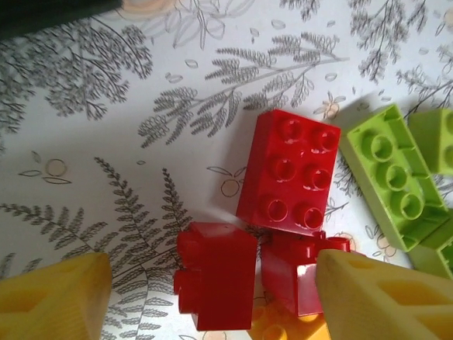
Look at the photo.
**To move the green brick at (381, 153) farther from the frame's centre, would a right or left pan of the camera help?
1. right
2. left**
2

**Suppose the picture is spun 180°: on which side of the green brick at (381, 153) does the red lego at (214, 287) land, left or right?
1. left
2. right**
2

